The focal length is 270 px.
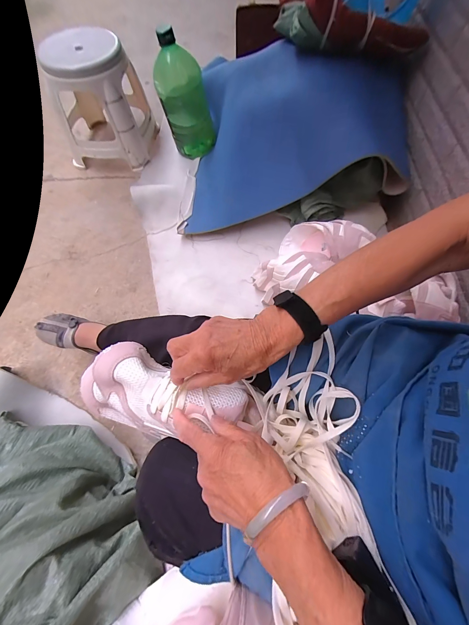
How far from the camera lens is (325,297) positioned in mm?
265

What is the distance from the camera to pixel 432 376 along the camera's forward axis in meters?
0.254

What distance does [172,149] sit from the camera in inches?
42.83

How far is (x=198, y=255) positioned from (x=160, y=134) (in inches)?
26.78

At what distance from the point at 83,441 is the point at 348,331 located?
0.554 meters

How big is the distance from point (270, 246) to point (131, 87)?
2.843 feet

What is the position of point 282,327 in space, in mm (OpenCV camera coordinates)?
(49, 15, 272)

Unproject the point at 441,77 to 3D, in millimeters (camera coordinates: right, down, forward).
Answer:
(540, -614, 696)

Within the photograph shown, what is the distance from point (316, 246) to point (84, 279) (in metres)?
0.719

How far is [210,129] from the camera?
1071 millimetres

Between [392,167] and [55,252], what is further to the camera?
[55,252]

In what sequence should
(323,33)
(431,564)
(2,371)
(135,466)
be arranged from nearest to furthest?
(431,564) < (135,466) < (2,371) < (323,33)

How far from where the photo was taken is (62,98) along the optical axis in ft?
3.385

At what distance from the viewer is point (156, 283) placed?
814 millimetres

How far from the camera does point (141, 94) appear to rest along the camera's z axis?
3.461 ft

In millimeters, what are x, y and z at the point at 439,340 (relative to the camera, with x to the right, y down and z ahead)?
(263, 36, 342)

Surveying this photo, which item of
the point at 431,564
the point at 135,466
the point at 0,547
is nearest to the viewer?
the point at 431,564

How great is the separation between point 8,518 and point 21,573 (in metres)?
0.113

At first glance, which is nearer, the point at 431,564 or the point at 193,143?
the point at 431,564

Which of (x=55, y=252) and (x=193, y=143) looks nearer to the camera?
(x=55, y=252)

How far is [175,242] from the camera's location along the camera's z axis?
887mm

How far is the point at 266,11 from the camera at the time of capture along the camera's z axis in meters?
0.991

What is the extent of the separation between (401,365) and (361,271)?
125mm
